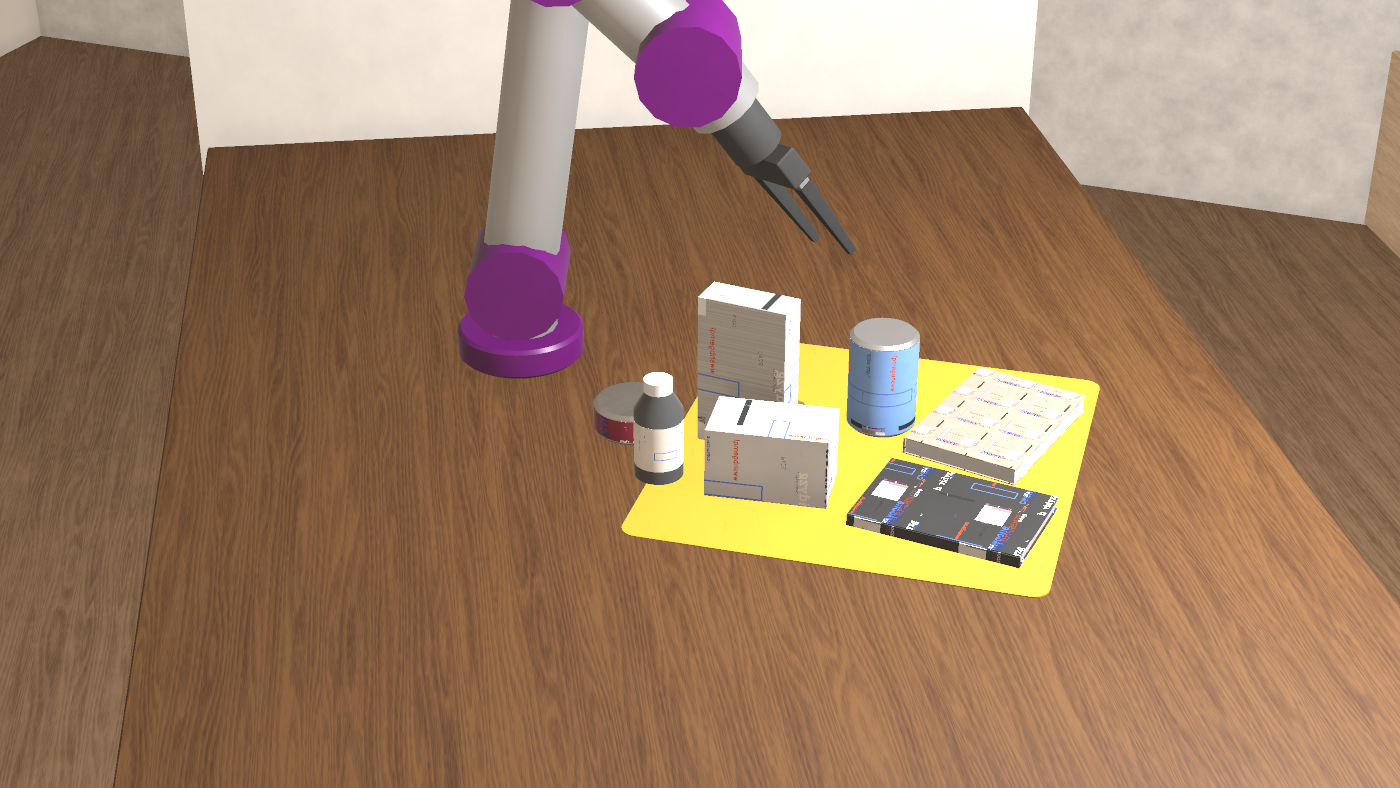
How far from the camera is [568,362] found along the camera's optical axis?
2.449 m

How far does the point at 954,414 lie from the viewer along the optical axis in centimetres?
232.0

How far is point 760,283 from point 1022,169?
20.31 inches

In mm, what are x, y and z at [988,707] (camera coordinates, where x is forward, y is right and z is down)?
(1899, 253, 275)

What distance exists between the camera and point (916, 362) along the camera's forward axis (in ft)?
7.512

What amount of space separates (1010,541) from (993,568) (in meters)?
0.036

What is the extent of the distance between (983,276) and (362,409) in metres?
0.795

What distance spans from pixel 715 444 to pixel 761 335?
0.127m

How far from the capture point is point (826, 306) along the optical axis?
259.5 cm

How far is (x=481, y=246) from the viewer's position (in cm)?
242.2

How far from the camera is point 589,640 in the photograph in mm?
1987

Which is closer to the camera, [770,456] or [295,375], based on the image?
[770,456]

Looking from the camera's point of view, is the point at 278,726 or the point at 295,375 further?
the point at 295,375

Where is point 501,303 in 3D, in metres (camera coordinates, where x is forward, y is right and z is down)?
(2.397, -0.220, -0.100)

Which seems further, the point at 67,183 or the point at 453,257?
the point at 67,183

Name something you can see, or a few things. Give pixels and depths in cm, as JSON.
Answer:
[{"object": "can", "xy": [882, 377], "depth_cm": 227.5}, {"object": "book", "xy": [995, 425], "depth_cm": 230.0}]

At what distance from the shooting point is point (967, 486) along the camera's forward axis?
2.201m

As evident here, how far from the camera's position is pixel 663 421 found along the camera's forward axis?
219.1 centimetres
